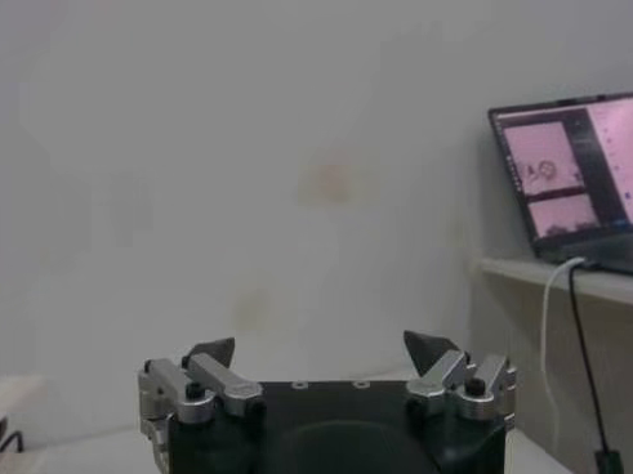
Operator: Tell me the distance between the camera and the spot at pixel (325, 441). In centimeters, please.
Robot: Roughly 13.0 cm.
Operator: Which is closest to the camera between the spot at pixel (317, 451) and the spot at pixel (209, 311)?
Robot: It looks like the spot at pixel (317, 451) is nearer.
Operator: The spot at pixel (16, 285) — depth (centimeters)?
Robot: Estimated at 56.5 cm.
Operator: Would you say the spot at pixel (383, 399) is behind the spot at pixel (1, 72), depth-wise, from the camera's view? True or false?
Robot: false
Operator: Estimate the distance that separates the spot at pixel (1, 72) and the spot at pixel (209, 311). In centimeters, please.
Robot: Around 42.5 cm.
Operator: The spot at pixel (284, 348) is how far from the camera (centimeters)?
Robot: Approximately 67.2 cm.
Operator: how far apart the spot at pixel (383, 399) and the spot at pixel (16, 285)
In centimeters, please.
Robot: Close to 59.9 cm.
